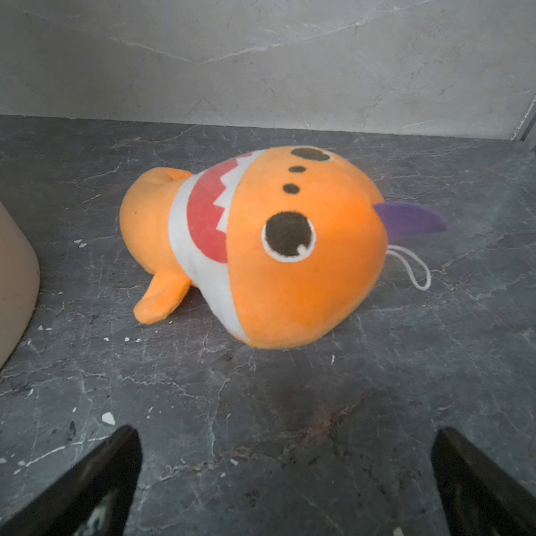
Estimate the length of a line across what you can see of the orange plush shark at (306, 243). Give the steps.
Physical size ≈ 17.8 cm
Edge pixels: (146, 269), (444, 221)
Apparent size = √((444 - 146)² + (269 - 221)²) = 302 px
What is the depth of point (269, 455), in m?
0.161
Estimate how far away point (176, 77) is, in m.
0.382
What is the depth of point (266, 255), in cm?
13.6
